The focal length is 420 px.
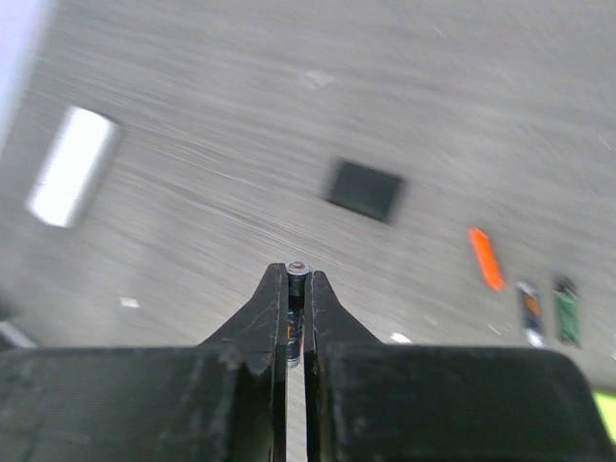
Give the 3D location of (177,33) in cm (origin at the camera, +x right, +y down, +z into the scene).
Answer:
(-14.7, -22.4, 46.8)

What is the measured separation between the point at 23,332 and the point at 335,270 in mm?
399

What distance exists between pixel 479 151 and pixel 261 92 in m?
0.214

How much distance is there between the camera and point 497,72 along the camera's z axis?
32.9 centimetres

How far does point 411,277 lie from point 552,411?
30.7cm

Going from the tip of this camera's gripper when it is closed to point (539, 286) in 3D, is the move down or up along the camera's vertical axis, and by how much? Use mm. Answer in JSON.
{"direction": "down", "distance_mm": 22}

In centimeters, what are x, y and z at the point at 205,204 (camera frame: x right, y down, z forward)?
(-10.3, -2.6, 41.8)

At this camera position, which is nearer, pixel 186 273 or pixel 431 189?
pixel 431 189

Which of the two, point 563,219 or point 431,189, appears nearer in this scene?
point 563,219

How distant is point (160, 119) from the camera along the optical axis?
0.459m

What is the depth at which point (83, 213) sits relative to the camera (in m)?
0.481

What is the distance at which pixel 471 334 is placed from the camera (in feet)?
1.009

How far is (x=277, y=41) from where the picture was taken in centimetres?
41.4

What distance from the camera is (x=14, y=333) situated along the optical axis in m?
0.497

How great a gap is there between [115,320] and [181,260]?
0.104 metres

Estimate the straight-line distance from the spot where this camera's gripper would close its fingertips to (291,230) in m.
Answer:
0.229

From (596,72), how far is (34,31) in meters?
0.677

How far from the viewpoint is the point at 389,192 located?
34.3 centimetres

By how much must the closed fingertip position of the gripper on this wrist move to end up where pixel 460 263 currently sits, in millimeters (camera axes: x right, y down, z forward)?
(120, 7, 169)

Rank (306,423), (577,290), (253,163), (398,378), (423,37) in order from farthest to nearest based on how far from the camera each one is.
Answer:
(253,163) > (423,37) > (577,290) > (306,423) > (398,378)

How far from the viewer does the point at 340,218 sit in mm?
360

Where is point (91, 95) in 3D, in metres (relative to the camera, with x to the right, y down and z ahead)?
(-0.266, -0.166, 0.508)

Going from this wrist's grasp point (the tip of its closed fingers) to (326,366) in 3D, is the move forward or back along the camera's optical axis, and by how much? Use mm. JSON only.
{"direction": "back", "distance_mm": 109}

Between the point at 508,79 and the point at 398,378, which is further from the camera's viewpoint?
the point at 508,79

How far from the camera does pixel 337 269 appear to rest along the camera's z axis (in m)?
0.355

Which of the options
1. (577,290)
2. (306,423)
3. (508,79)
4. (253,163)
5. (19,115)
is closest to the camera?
(306,423)
